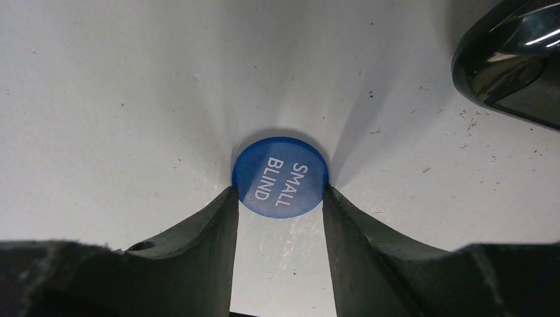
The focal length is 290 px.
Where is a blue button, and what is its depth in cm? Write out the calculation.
Position in the image: (280, 173)
Edges: (232, 177), (327, 177)
Size in pixels = 327 − 232 = 95 px
Actual size ≈ 4.8 cm
Distance = focal length × actual size ÷ size in pixels = 290 × 4.8 ÷ 95 = 14.7 cm
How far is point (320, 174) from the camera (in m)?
0.141
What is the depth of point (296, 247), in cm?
17.4
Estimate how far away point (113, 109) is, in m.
0.126
